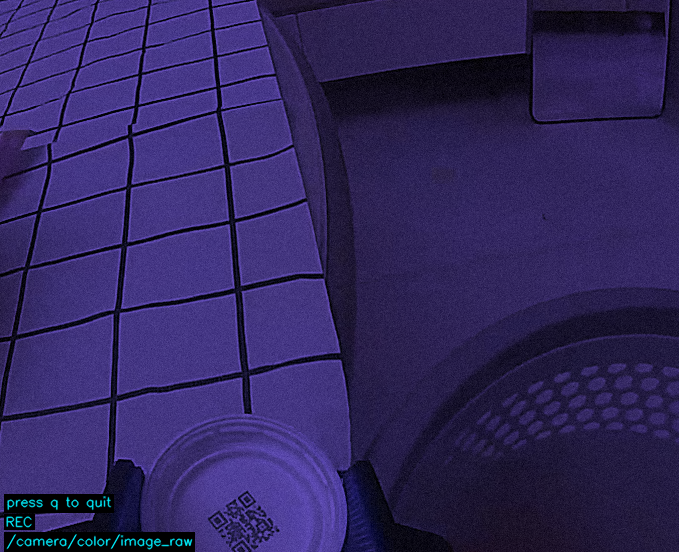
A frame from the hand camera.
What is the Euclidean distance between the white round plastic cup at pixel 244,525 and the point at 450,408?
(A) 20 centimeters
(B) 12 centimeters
B

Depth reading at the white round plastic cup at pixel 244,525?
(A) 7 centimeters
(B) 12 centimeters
B

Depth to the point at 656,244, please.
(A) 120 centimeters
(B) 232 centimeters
A

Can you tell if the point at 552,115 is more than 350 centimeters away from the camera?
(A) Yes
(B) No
B

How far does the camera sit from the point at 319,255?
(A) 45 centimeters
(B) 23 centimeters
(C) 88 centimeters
B

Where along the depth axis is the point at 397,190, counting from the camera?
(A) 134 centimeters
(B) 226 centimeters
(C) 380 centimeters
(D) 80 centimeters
A

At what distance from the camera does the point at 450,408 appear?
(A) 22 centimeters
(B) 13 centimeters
A

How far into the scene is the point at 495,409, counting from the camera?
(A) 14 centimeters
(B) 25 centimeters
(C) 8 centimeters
B

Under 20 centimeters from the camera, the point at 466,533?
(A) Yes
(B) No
B

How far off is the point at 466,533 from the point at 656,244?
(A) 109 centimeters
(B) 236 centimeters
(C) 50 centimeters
A

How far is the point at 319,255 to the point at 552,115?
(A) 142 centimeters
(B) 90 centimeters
A

